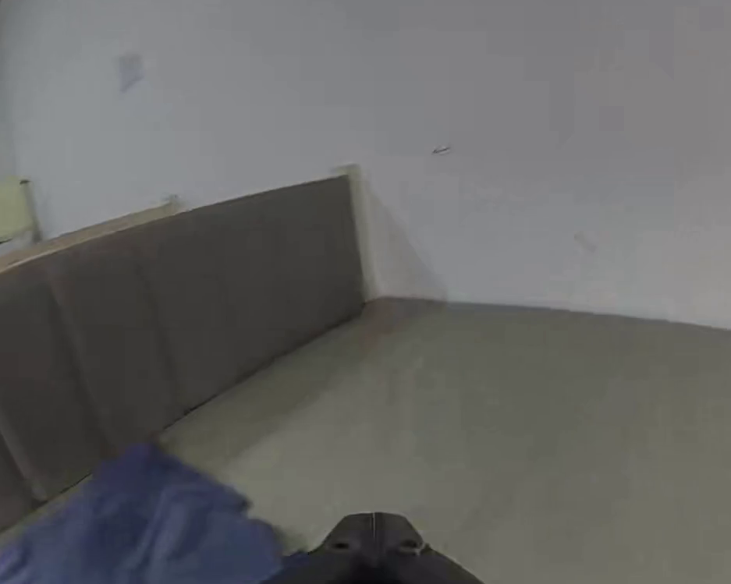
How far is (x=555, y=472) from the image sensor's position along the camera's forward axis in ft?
1.59

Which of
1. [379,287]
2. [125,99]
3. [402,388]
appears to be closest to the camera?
[402,388]

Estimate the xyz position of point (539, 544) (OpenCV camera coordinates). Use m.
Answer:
(0.181, 0.260, 0.385)

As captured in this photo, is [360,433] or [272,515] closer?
[272,515]

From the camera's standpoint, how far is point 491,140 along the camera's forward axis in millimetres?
968

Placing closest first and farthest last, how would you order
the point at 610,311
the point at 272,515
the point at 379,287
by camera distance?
the point at 272,515, the point at 610,311, the point at 379,287

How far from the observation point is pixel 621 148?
0.80 m

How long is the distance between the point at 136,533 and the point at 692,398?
82.7 centimetres

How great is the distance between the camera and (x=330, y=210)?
1094 millimetres

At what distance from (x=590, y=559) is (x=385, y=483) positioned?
0.27m

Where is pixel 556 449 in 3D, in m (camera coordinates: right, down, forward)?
(0.255, 0.206, 0.527)

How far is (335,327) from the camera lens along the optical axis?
1.11 meters

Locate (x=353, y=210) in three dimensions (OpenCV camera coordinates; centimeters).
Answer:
(-3.2, -21.8, 117.6)

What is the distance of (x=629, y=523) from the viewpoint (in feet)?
1.24

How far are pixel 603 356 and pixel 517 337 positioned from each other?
0.19 meters

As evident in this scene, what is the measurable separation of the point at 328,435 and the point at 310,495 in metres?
0.13

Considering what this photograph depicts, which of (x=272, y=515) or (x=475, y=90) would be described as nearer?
(x=272, y=515)

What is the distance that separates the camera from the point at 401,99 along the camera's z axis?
1057 millimetres

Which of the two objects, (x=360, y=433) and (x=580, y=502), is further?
(x=360, y=433)

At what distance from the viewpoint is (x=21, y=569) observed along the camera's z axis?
1.236ft

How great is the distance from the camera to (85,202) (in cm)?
233.6

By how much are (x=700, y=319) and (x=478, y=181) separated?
0.61 meters

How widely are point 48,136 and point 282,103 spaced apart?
2.35 m
